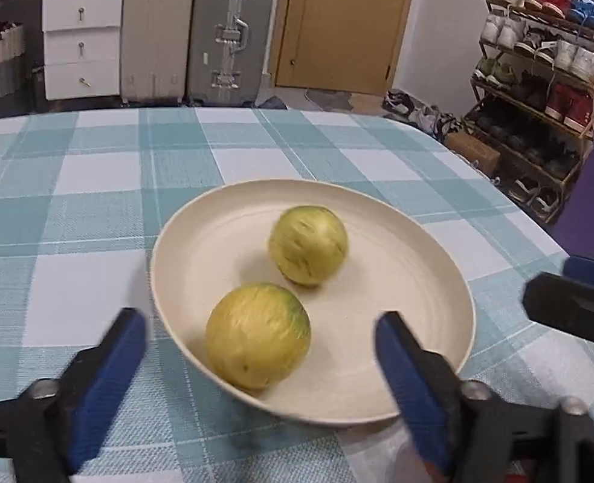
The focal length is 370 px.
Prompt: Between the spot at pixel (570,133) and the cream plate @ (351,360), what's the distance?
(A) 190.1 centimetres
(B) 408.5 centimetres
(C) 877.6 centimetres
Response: (A)

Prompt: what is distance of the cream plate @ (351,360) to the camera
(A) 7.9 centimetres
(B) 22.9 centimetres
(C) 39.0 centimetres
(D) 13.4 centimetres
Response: (B)

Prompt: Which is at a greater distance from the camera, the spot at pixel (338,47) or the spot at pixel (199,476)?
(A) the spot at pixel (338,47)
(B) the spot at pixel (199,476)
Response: (A)

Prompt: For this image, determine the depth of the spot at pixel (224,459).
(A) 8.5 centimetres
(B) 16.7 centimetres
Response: (B)

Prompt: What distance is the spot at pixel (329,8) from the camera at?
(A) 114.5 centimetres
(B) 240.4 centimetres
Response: (B)

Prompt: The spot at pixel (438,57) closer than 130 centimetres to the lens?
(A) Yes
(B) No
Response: (B)

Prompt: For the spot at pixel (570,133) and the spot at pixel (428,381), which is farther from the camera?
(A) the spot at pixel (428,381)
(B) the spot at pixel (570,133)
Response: (B)

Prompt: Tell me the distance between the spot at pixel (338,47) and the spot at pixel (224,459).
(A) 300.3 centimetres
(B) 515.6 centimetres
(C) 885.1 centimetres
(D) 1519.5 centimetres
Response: (A)

